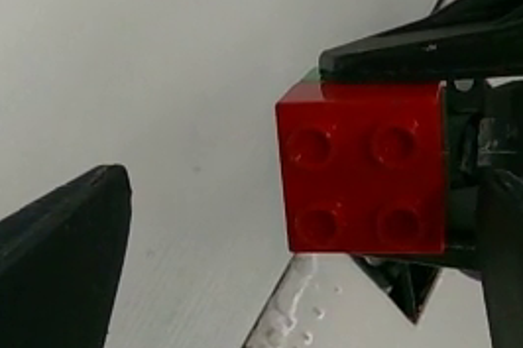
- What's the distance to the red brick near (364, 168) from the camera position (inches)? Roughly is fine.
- About 6 inches.
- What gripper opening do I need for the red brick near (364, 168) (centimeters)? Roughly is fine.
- 3 centimeters, roughly.
